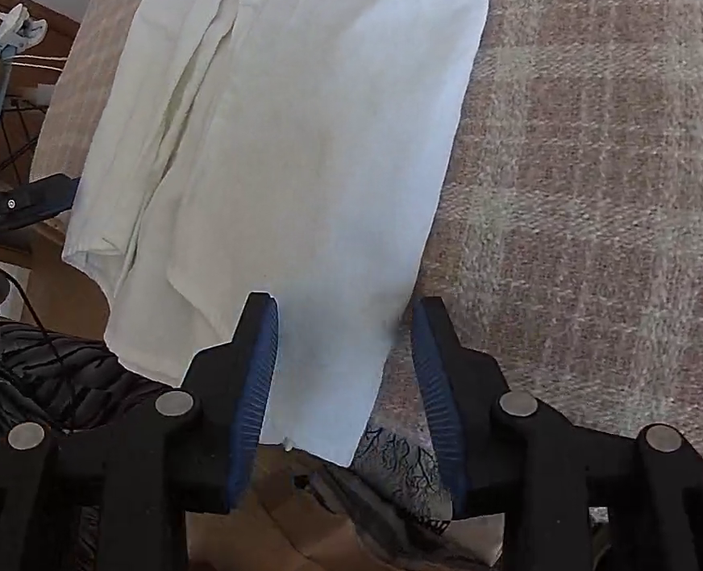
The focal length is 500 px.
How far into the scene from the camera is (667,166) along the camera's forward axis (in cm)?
9.4

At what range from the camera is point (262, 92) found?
0.167m

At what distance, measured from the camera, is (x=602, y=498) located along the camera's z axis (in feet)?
0.230

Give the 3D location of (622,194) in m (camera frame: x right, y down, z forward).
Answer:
(0.062, -0.018, 0.101)

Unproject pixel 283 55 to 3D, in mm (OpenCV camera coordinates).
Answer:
(-25, -82, 164)

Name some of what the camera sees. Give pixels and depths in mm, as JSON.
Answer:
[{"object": "shirt", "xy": [335, 39], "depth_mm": 150}]

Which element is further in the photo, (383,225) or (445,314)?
(383,225)

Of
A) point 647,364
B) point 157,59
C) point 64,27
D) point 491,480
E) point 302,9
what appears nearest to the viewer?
point 491,480

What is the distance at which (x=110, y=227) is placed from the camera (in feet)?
0.766

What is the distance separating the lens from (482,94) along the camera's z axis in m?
0.127

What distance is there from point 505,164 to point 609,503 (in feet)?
0.281

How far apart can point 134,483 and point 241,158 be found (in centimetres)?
12.9

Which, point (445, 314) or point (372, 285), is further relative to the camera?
point (372, 285)

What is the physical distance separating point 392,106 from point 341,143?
0.061 feet

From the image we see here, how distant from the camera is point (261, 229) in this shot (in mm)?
157

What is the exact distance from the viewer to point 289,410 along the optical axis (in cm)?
14.5

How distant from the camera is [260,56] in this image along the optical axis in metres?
0.171

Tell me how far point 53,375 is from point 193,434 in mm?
460
